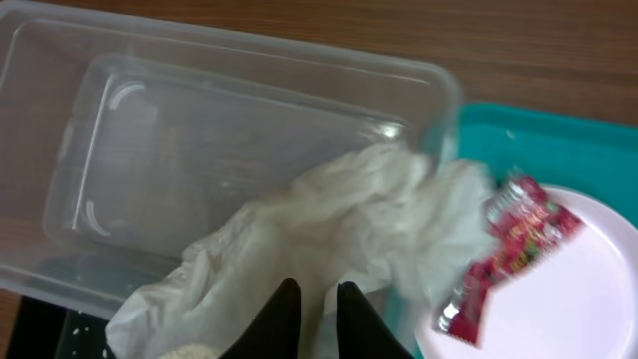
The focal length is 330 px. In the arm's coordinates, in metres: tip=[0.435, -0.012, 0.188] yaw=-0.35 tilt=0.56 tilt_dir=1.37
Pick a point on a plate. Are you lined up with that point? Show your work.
Plate: at (559, 314)
Going straight down, the gripper lands at: (338, 240)
Offset right in the image ≈ 0.180 m
Offset up in the image ≈ -0.056 m
Image right, in the arm's axes = (cos(yaw), sin(yaw)) = (cos(-0.35), sin(-0.35)) = (0.939, -0.343)
Image up, in the arm's axes = (-sin(yaw), cos(yaw)) = (0.343, 0.939)
Move = offset right × image right + offset up × image up = 0.180 × (0.939, -0.343) + (-0.056) × (0.343, 0.939) = (0.150, -0.114) m
New position = tip + move = (0.435, -0.012) + (0.150, -0.114) = (0.585, -0.126) m
Length of the move = √(0.150² + (-0.114)²) = 0.188 m
Lined up (within 0.02 m)? 0.188 ≥ 0.02, so no
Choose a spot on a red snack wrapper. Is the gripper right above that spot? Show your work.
Red snack wrapper: at (532, 223)
Going straight down, the gripper lands at: (338, 240)
Offset right in the image ≈ 0.147 m
Offset up in the image ≈ 0.017 m
Image right, in the arm's axes = (cos(yaw), sin(yaw)) = (cos(-0.35), sin(-0.35)) = (0.939, -0.343)
Image up, in the arm's axes = (-sin(yaw), cos(yaw)) = (0.343, 0.939)
Move = offset right × image right + offset up × image up = 0.147 × (0.939, -0.343) + 0.017 × (0.343, 0.939) = (0.144, -0.034) m
New position = tip + move = (0.435, -0.012) + (0.144, -0.034) = (0.579, -0.046) m
Length of the move = √(0.144² + (-0.034)²) = 0.148 m
Lined up (within 0.02 m)? 0.148 ≥ 0.02, so no
